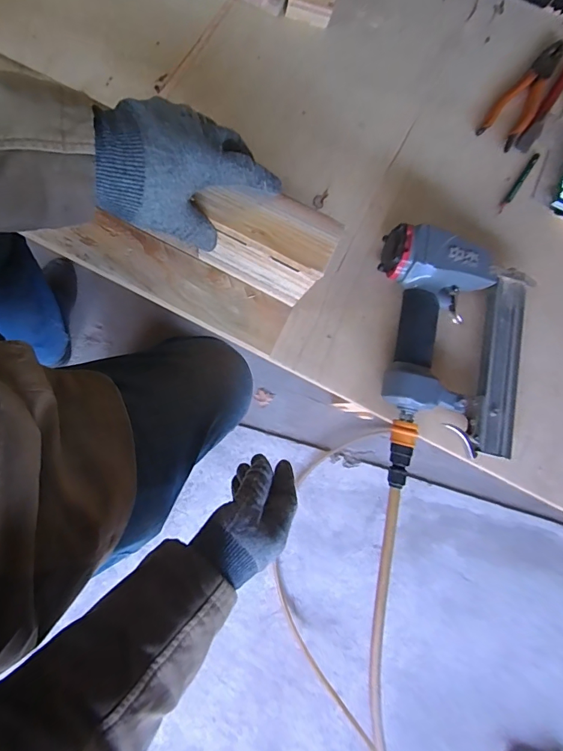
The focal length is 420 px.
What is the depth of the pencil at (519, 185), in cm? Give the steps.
Edges: (538, 153), (499, 212)
Real size across the line of sight ≈ 9.0 cm
Size in the image = √((538 - 499)² + (212 - 153)²) = 71 px
Depth = focal length · real size / size in the image = 420 · 9.0 / 71 = 53.2 cm
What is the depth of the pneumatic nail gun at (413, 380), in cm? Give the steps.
Edges: (472, 244), (472, 458)
Real size across the line of sight ≈ 22.6 cm
Size in the image = 458 - 244 = 214 px
Depth = focal length · real size / size in the image = 420 · 22.6 / 214 = 44.4 cm
